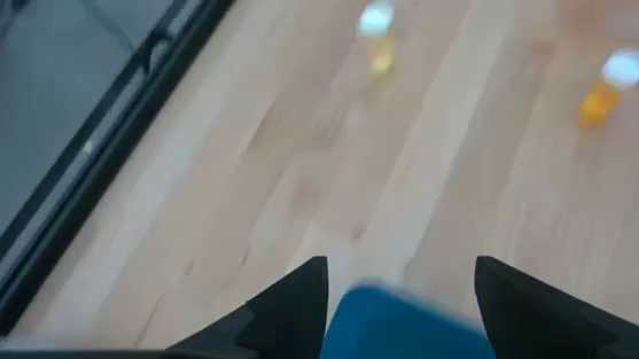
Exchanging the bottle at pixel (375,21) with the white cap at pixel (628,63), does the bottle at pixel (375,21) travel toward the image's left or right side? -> Right.
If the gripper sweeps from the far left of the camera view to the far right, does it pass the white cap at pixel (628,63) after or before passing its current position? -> After.
